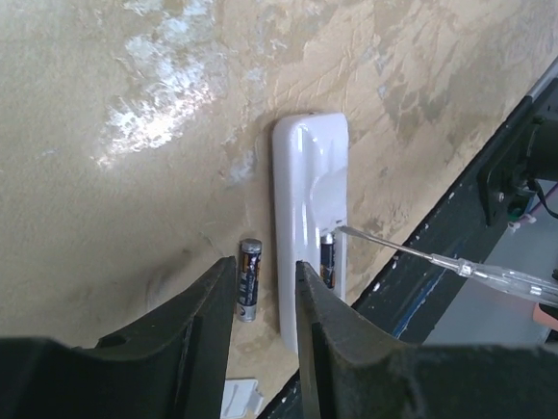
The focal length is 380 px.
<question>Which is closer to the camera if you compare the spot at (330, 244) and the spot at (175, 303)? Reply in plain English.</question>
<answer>The spot at (175, 303), by the look of it.</answer>
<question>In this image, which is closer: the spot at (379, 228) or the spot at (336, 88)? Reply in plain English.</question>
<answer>The nearer one is the spot at (336, 88).</answer>
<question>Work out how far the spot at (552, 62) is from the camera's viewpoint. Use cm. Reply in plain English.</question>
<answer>42.1 cm.</answer>
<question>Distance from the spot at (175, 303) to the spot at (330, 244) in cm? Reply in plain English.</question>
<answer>About 11.8 cm apart.</answer>
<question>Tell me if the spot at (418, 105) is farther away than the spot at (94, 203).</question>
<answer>Yes.</answer>
